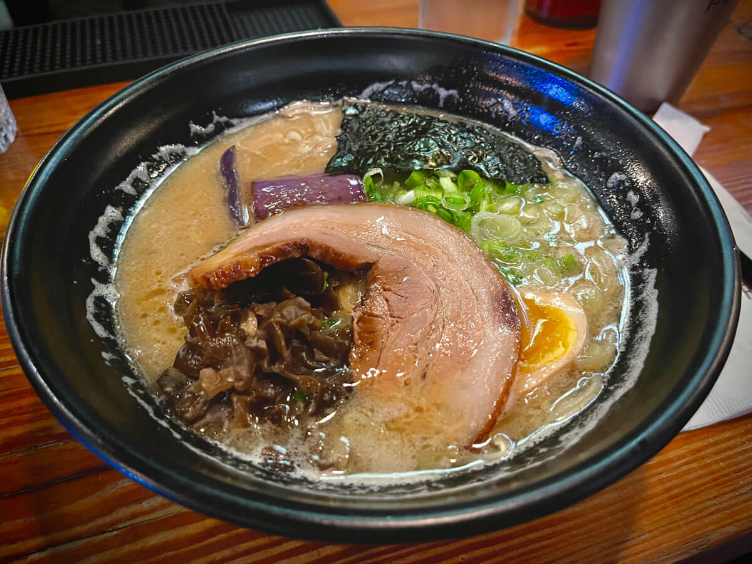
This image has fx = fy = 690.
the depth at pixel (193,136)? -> approx. 276 mm
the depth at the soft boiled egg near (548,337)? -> approx. 214 mm
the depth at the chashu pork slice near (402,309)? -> approx. 209 mm
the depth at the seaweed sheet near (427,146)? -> approx. 277 mm
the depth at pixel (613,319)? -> approx. 224 mm
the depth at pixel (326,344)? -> approx. 201 mm
